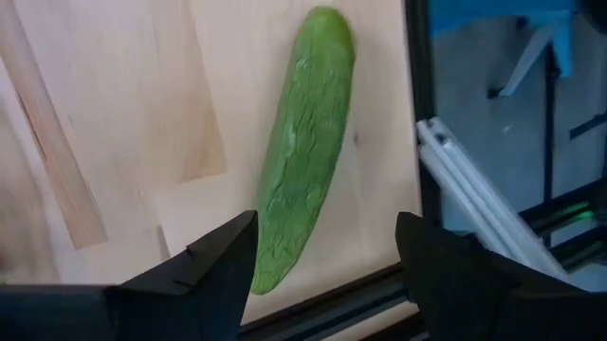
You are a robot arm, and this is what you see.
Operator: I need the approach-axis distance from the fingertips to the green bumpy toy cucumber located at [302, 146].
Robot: Around 70 mm to go.
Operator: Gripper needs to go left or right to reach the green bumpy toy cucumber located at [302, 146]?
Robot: Left!
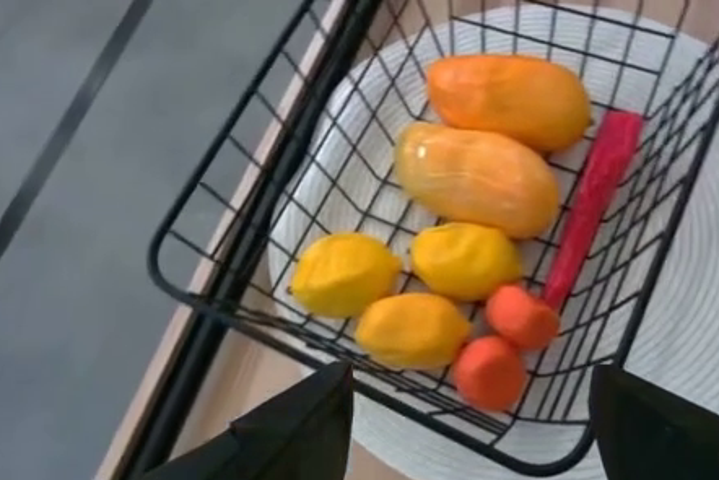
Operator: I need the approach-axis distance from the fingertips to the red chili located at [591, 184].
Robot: Around 262 mm to go.
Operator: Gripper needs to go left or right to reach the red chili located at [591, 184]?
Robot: Right!
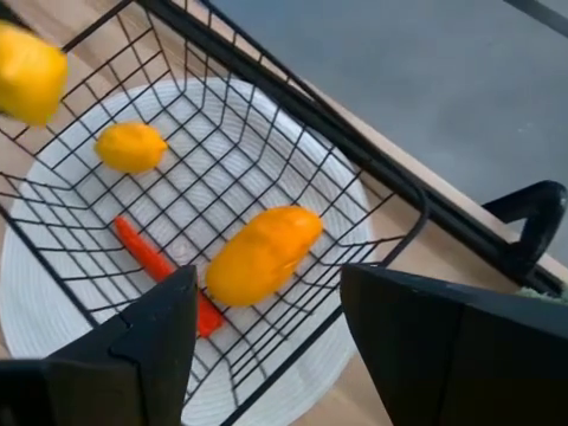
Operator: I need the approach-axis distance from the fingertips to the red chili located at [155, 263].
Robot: Around 224 mm to go.
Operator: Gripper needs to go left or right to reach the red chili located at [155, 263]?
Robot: Left!
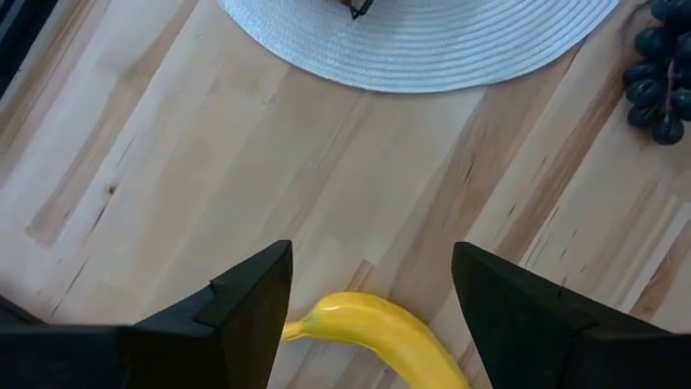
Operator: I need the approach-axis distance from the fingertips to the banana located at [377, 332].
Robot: Around 92 mm to go.
